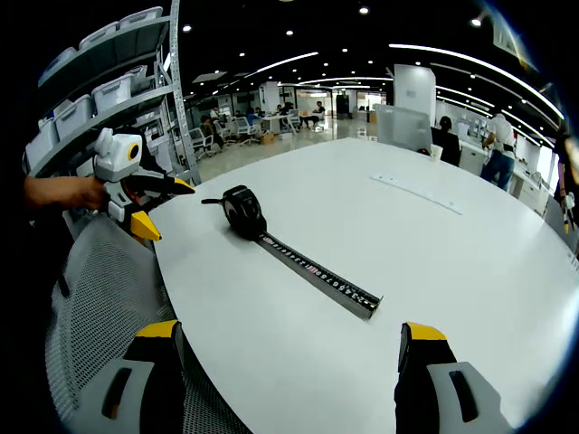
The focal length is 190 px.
Out of the spot at (401, 294) and the spot at (156, 261), which is closer in?
Answer:
spot at (401, 294)
the camera and the spot at (382, 296) more than 11 cm apart?
Answer:
Yes.
Let me check the distance from the spot at (412, 191) to the spot at (392, 275). Use centimeters. Digits only.
Answer:
32.7
What depth does the camera see the spot at (412, 191) at, in centimeters? Digits only.
Answer:
45.0
So which is further, the spot at (392, 275) or the spot at (320, 117)?
Answer:
spot at (320, 117)
